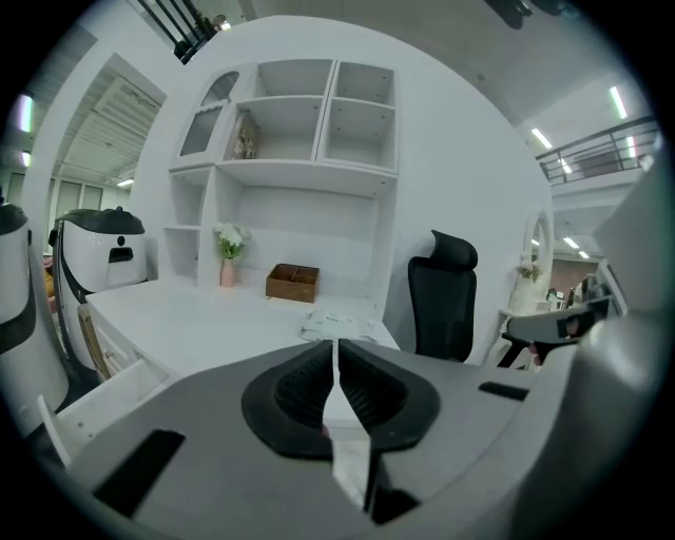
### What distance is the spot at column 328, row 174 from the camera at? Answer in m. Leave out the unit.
0.527

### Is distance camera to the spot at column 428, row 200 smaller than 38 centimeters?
No

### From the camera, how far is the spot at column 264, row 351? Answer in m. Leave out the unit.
0.287

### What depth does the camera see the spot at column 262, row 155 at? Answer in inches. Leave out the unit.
26.2

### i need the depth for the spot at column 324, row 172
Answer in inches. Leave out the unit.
20.2

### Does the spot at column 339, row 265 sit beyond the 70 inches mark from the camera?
No

